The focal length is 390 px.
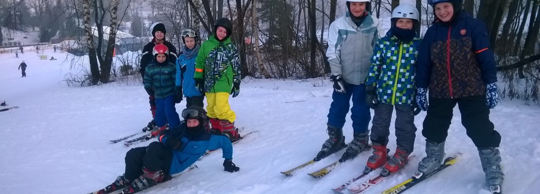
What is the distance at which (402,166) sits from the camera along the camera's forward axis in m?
3.53

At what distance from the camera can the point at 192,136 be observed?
3789mm

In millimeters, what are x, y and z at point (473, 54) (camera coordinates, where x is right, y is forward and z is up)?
(1489, 2838, 314)

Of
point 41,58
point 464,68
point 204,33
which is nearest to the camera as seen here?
point 464,68

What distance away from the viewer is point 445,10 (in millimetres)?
2881

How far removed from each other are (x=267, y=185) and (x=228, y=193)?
379 millimetres

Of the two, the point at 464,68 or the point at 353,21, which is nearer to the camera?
the point at 464,68

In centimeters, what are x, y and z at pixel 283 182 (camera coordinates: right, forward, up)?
(13, 373, -82)

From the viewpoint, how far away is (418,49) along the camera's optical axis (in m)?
3.21

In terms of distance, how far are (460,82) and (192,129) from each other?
7.81 feet

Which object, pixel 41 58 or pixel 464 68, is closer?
pixel 464 68

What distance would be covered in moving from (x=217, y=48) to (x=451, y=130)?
117 inches

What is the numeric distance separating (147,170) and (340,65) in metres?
2.11

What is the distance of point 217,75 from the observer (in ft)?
15.9

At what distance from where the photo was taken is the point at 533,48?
25.3ft

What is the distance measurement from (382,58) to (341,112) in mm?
851

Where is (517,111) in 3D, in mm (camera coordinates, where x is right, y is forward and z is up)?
(3230, 5047, -183)

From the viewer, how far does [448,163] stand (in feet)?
11.6

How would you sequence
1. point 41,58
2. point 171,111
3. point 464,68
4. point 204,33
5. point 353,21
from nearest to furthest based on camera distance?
point 464,68 → point 353,21 → point 171,111 → point 204,33 → point 41,58

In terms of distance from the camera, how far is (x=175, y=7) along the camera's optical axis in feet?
53.2

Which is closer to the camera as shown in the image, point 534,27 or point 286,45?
point 534,27

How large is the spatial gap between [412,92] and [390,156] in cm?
90

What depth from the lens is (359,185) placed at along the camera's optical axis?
10.9 ft
